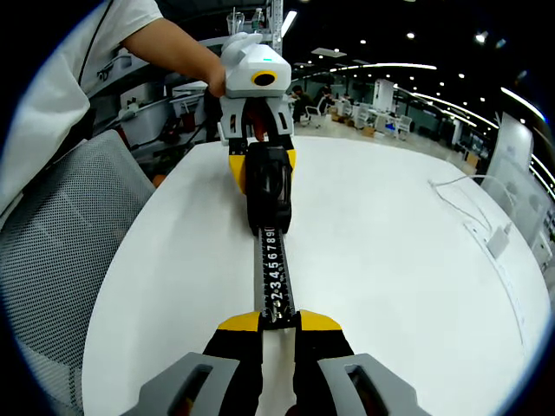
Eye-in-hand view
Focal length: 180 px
- extra camera distance point (x=322, y=101) compared to point (x=307, y=278): 3607 mm
- extra camera distance point (x=395, y=184) compared to point (x=218, y=295): 165 mm
- point (x=145, y=258) depth from viewpoint: 157 mm
